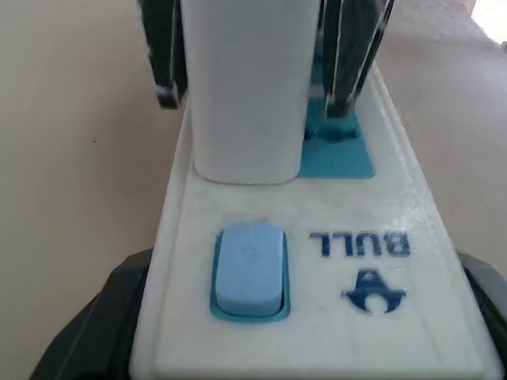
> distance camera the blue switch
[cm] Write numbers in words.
Seven centimetres.
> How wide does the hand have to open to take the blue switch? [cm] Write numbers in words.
One centimetre.
